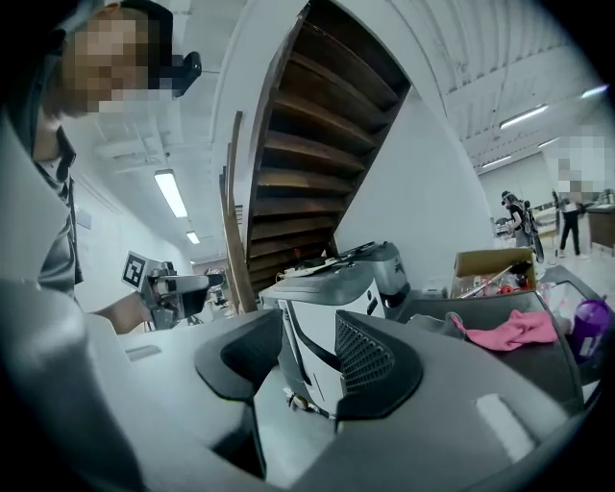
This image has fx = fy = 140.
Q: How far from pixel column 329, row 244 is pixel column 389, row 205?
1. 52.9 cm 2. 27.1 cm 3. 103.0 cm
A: 3
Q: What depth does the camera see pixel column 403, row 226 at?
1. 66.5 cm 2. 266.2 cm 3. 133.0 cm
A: 3
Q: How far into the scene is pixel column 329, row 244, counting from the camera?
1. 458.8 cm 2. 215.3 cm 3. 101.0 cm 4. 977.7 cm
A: 2
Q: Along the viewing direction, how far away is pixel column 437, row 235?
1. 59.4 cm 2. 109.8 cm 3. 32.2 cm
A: 2
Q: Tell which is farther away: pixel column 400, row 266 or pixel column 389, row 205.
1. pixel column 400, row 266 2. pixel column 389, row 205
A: 2
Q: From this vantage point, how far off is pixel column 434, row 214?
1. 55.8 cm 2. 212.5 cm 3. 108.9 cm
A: 3
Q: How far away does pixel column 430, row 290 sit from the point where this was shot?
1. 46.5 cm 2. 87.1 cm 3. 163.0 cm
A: 2
